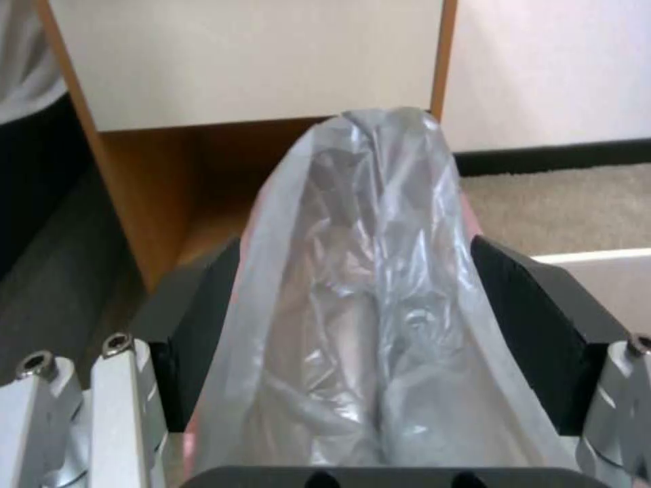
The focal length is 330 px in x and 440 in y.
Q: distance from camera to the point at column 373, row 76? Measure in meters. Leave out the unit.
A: 0.34
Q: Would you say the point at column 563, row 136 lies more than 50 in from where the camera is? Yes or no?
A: No
